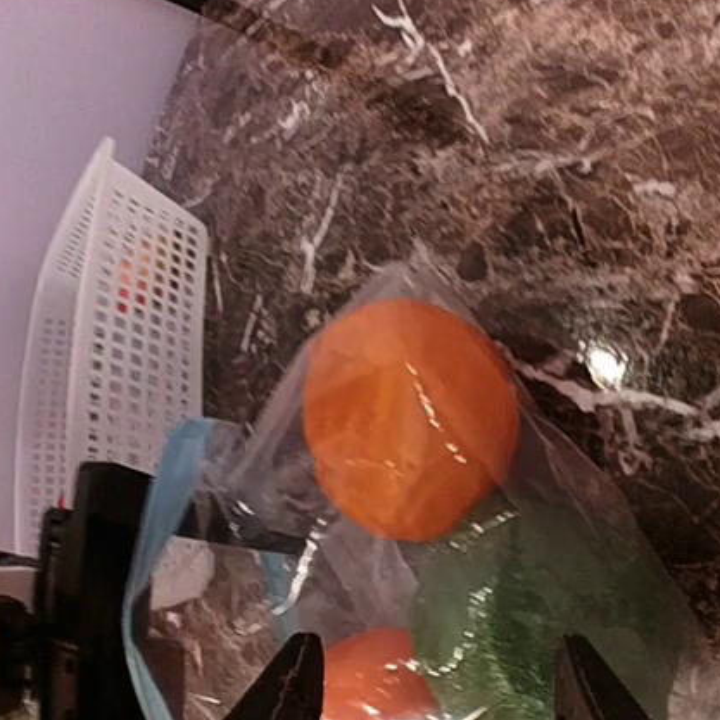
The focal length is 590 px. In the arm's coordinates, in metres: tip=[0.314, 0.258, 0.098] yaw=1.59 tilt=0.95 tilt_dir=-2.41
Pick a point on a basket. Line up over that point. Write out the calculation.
Basket: at (113, 365)
Going straight down, the gripper lands at: (642, 588)
Error right in the picture ≈ -0.283 m
Error up in the picture ≈ 0.098 m
Picture right, in the arm's axes = (cos(yaw), sin(yaw)) = (cos(1.59), sin(1.59)) = (-0.019, 1.000)
Picture up, in the arm's axes = (-sin(yaw), cos(yaw)) = (-1.000, -0.019)
Move = error right × picture right + error up × picture up = -0.283 × (-0.019, 1.000) + 0.098 × (-1.000, -0.019) = (-0.093, -0.285) m
New position = tip + move = (0.314, 0.258) + (-0.093, -0.285) = (0.221, -0.027) m
Length of the move = √((-0.093)² + (-0.285)²) = 0.300 m
Lined up before moving (within 0.02 m)? 0.300 ≥ 0.02, so no
